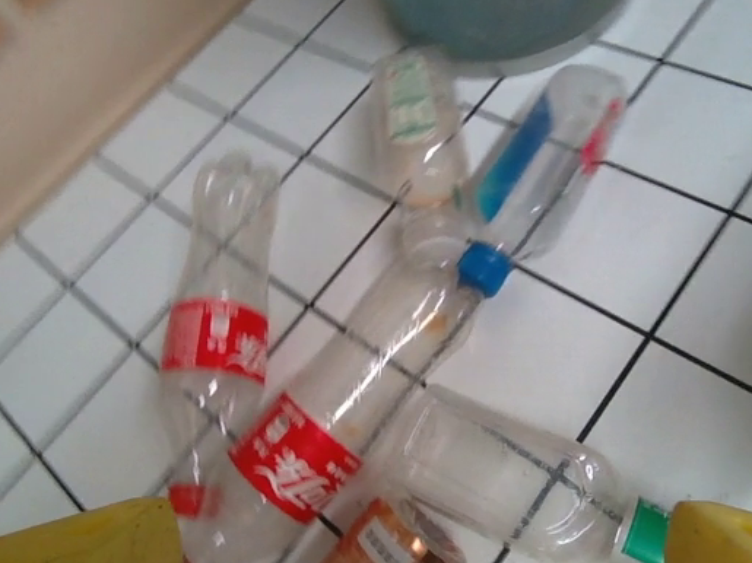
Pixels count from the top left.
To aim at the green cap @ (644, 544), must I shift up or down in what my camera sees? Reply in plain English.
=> That's a move down.
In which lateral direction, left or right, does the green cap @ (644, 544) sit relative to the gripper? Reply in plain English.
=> The green cap @ (644, 544)? right.
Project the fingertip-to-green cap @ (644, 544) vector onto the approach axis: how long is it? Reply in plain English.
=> 4.5 inches ahead.
